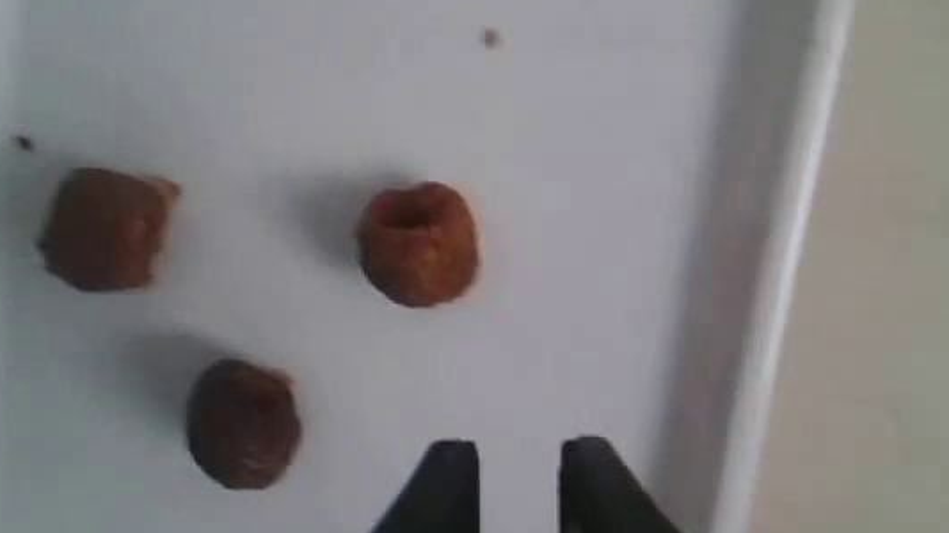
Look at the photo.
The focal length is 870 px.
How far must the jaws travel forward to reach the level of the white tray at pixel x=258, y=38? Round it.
10 centimeters
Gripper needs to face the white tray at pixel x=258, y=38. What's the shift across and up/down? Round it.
Left by 6 centimeters, then up by 5 centimeters
